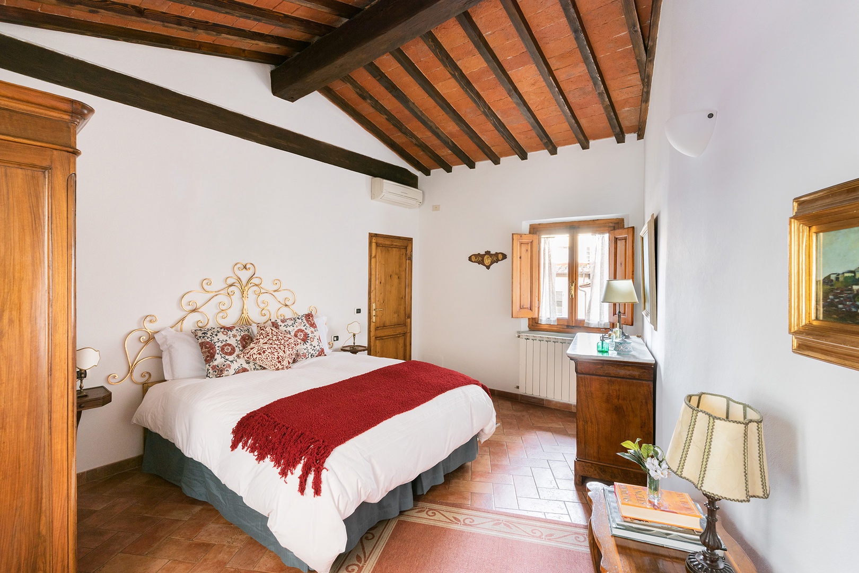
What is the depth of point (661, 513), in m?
1.373
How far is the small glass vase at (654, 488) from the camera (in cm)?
144.0
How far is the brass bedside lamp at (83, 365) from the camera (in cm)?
246.1
